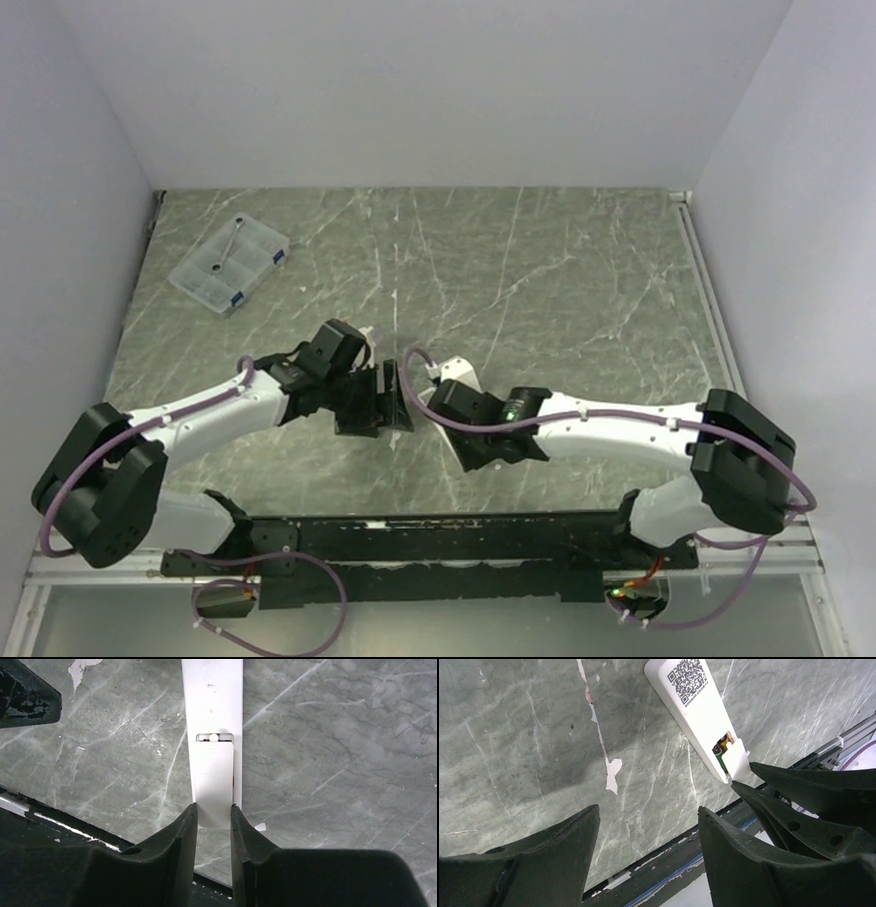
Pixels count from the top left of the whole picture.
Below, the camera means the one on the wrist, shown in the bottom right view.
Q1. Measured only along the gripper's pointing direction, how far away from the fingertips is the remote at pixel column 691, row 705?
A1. 0.066 metres

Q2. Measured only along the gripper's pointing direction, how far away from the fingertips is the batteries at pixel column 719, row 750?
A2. 0.076 metres

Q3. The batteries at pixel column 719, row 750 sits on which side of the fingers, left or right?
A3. Right

